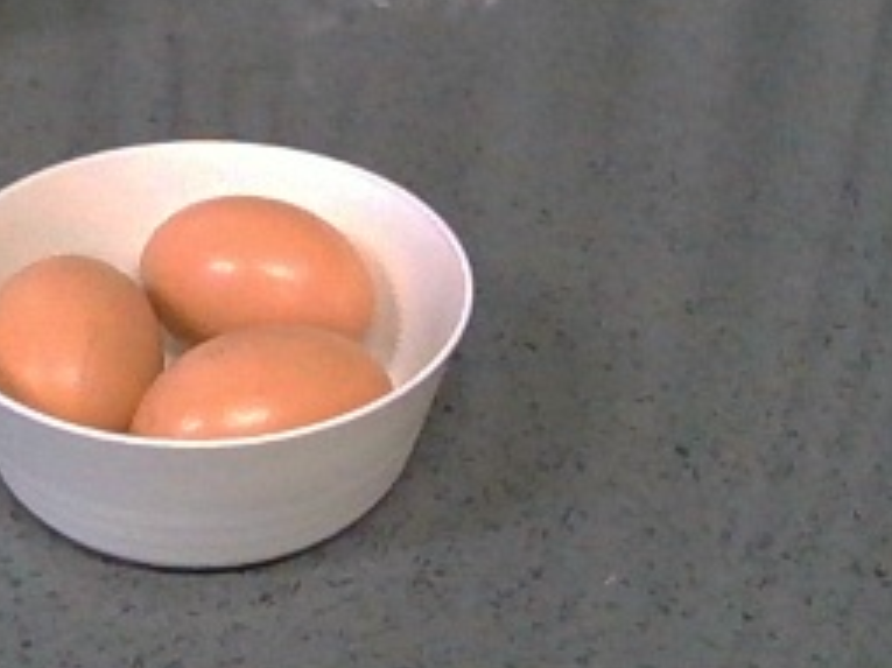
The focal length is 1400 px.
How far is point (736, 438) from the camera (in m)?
0.326
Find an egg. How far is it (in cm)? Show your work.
Location: (257, 379)
Opposite edges: (140, 402), (374, 359)
Size in the image = sqrt((374 - 140)^2 + (402 - 359)^2) = 238 px
Actual size ≈ 4.9 cm
Distance = focal length * actual size / size in the image = 1400 * 4.9 / 238 = 28.8 cm
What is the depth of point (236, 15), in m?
0.550
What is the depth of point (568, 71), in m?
0.505
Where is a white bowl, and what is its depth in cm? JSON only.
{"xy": [134, 498], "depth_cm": 26.7}
